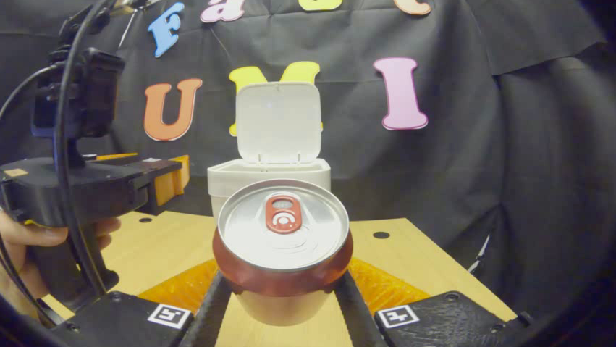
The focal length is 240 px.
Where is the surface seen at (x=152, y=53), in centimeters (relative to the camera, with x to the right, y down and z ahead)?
(-74.7, -65.0, 78.6)

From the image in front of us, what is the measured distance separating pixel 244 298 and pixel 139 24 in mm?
1497

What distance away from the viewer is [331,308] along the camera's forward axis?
1.191 ft

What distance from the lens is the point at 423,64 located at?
2.234 ft

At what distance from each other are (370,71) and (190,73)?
728 millimetres

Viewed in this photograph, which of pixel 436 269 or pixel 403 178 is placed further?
pixel 403 178

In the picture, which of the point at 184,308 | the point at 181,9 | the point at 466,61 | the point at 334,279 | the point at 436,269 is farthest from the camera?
the point at 181,9

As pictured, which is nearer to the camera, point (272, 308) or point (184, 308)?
point (184, 308)

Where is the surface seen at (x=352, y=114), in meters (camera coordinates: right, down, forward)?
(0.157, -0.227, 0.758)

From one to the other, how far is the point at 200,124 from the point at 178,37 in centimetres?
54.1

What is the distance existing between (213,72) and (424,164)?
2.975 feet

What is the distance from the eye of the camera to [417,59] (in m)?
0.683

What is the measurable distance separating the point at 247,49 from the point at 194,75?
0.855 ft

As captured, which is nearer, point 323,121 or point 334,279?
point 334,279

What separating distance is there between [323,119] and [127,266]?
0.788m

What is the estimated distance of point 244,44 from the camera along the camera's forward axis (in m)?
0.766

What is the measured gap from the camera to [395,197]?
0.795 m

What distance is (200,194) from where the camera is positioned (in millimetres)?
847

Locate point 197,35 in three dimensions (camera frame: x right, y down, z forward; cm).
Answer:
(-48.2, -69.6, 77.4)

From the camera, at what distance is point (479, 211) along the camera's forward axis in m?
0.707

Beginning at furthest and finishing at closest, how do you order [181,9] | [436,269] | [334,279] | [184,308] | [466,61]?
[181,9], [466,61], [436,269], [334,279], [184,308]

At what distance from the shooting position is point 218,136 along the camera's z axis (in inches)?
32.20

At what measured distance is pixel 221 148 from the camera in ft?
2.696
